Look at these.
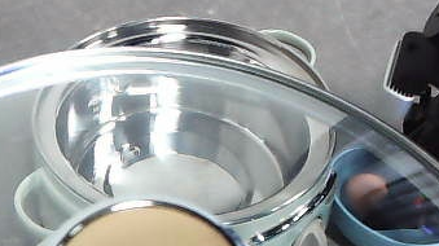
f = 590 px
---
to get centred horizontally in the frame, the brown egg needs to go left.
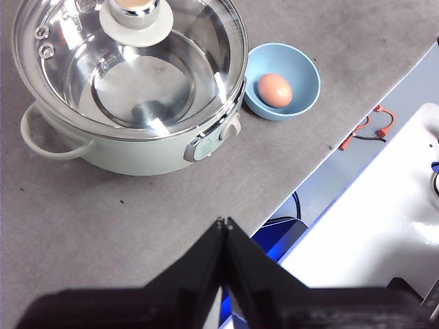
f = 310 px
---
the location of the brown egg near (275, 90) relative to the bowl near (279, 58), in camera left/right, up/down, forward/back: 1 centimetre to the left, 5 centimetres down and 1 centimetre back
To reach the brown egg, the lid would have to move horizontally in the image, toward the right.
